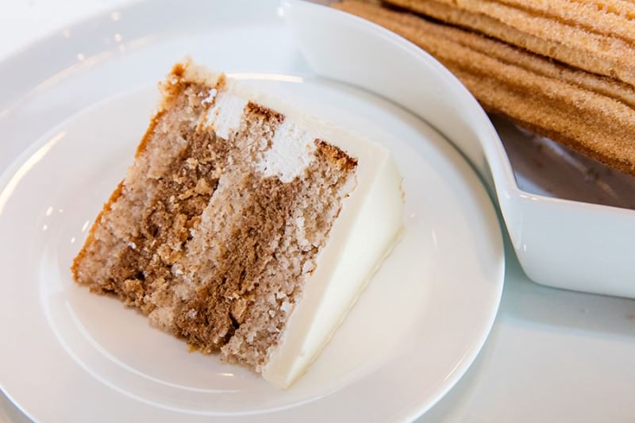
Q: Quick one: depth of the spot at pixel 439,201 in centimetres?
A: Approximately 36.1 cm.
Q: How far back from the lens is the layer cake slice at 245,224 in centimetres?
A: The layer cake slice at 245,224 sits about 33.8 cm away.
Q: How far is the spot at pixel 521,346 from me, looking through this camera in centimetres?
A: Somewhere near 32.5 cm.
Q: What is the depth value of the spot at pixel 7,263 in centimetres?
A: Roughly 34.3 cm from the viewpoint.
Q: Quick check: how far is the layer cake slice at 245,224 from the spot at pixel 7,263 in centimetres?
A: 9.2 cm
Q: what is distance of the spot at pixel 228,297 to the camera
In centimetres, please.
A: That's 33.0 cm.
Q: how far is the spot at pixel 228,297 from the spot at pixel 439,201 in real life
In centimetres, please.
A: 9.4 cm
